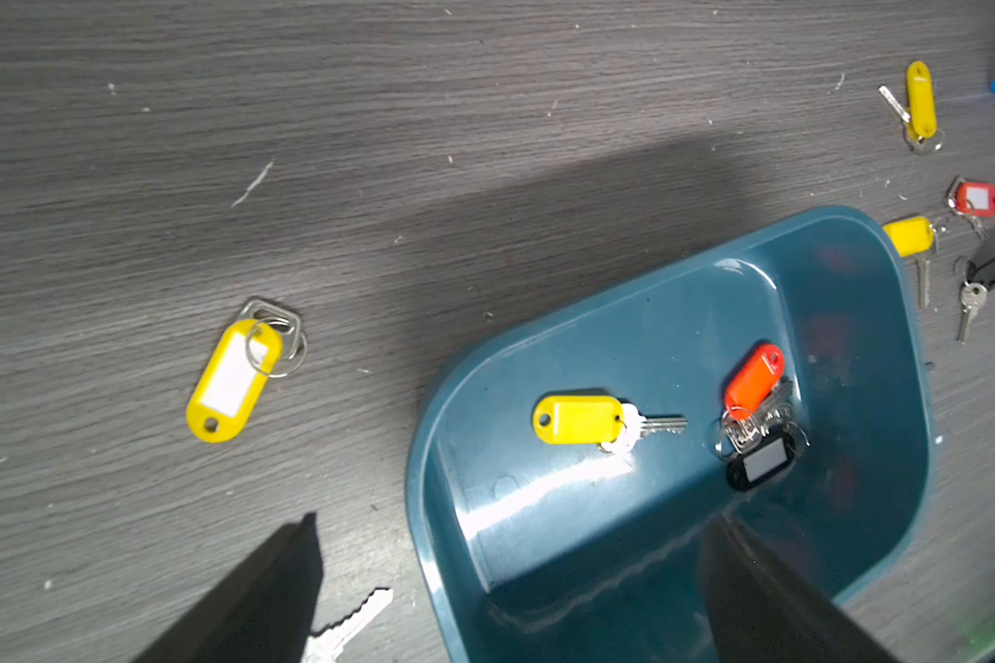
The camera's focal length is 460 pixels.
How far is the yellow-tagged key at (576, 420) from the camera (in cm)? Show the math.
True size ≈ 4.6 cm
Edges: (532, 420), (622, 420)
Apparent size = 622 − 532 = 90 px
Distance = focal length × true size / apparent size = 460 × 4.6 / 90 = 23.5 cm
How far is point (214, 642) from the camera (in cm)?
6.4
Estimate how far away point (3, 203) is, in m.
0.162
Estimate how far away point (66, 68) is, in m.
0.166
